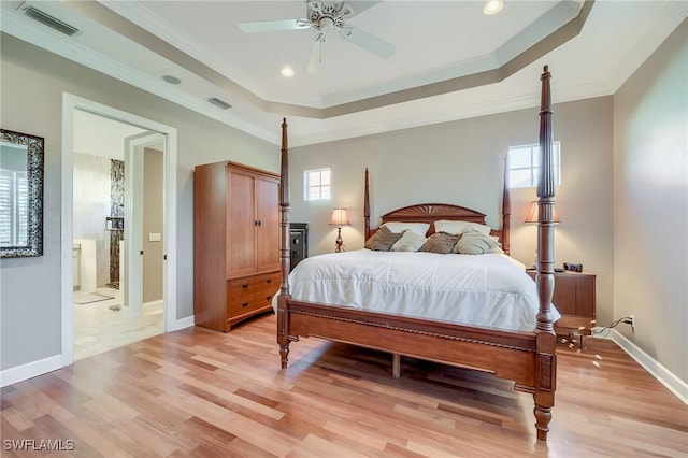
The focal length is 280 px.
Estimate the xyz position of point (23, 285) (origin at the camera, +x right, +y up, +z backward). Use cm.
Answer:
(-254, -45, -218)

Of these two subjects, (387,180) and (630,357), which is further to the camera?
(387,180)

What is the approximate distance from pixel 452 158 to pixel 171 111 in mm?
3681

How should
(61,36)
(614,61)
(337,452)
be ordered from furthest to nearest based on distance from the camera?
(614,61) → (61,36) → (337,452)

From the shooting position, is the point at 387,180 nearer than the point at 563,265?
No

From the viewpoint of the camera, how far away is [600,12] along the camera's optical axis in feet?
6.95

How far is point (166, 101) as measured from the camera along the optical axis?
10.6 ft

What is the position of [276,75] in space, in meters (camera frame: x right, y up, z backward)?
(-0.83, 1.90, -3.41)

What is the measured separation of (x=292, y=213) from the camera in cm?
530

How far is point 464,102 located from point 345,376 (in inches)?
139

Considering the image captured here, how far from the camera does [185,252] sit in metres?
3.48

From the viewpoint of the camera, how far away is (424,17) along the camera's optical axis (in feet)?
8.02

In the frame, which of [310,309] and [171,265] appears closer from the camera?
[310,309]

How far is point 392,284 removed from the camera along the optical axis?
2.05m

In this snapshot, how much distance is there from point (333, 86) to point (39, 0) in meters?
2.68

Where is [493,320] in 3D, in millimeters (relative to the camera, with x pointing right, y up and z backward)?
(945, -579, -1734)

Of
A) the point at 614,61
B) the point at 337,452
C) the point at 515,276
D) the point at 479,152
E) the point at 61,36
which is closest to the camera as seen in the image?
the point at 337,452

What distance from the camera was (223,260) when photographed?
329cm

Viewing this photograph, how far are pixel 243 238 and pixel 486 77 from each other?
11.4 ft

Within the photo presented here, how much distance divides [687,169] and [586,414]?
188 centimetres

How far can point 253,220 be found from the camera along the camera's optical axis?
3.68 meters

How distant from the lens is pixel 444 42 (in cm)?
277

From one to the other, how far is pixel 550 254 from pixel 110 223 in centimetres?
706
